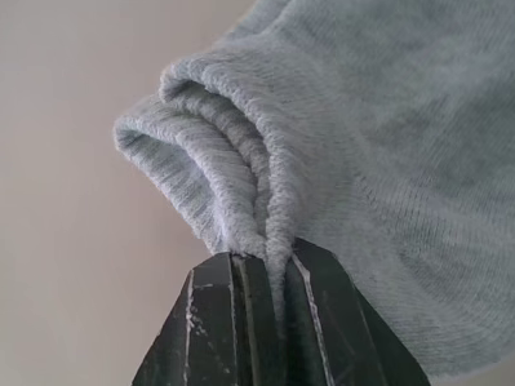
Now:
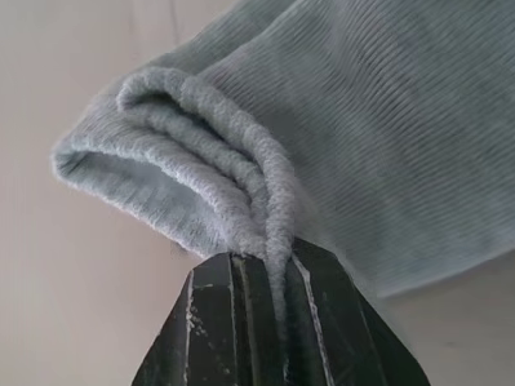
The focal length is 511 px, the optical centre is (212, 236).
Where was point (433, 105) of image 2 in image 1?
out of view
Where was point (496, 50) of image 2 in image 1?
out of view
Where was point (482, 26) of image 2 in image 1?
out of view
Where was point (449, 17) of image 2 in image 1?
out of view
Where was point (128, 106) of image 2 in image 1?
moved
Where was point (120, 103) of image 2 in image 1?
moved
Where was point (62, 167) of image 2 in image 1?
moved
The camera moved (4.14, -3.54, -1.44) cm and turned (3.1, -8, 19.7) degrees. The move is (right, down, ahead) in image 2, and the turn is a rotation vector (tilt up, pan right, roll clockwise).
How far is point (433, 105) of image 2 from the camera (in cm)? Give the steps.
Match in image 1: out of view, so can't triangulate
Depth by eye ~ 10.5 cm
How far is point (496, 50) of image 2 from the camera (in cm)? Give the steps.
Match in image 1: out of view, so can't triangulate
Depth by eye ~ 9.7 cm
